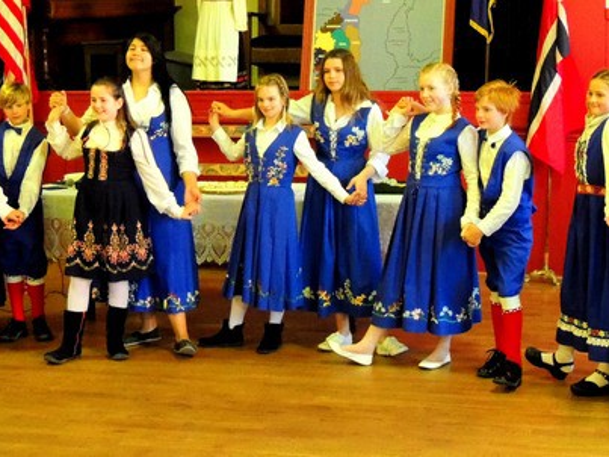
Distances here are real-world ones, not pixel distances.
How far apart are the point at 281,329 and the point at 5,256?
1.35 m

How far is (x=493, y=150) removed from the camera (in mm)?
4313

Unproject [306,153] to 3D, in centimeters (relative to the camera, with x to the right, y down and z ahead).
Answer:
(1, -32, 472)

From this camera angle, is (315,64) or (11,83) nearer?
(11,83)

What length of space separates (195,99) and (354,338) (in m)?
2.65

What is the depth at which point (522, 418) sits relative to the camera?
13.0 feet

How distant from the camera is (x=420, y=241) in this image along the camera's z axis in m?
4.50

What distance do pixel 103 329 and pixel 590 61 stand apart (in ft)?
11.4

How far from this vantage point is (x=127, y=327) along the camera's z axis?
5491 millimetres

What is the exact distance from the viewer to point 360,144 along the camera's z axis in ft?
15.7

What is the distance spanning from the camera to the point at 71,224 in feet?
15.9

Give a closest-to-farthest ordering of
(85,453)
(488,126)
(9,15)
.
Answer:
(85,453) → (488,126) → (9,15)

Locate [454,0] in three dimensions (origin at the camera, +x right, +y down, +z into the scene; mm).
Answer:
(1008, -1532, 7338)

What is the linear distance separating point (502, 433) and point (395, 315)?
3.02ft

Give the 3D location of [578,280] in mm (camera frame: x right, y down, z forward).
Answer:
(1067, 203, 4253)

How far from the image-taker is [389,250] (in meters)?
4.62

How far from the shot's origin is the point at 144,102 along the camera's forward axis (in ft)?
15.3

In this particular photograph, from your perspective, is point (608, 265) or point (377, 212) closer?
point (608, 265)

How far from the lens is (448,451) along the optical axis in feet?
11.8

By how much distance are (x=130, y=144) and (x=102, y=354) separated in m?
0.98

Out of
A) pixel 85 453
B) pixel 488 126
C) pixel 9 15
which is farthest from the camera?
pixel 9 15

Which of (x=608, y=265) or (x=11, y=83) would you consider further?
(x=11, y=83)

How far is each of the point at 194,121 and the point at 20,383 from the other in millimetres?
3268
